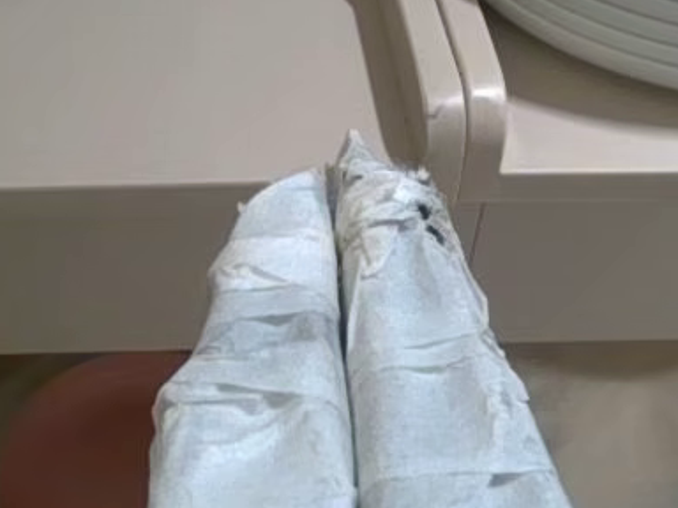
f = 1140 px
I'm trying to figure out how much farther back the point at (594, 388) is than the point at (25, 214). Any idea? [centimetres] 28.0
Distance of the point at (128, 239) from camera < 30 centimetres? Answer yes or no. no
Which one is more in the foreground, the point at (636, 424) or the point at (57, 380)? point at (636, 424)
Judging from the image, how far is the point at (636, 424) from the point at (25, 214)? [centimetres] 43.2
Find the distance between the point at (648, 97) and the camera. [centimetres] 44.9
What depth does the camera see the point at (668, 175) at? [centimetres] 42.1
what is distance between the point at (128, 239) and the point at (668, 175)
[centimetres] 19.7
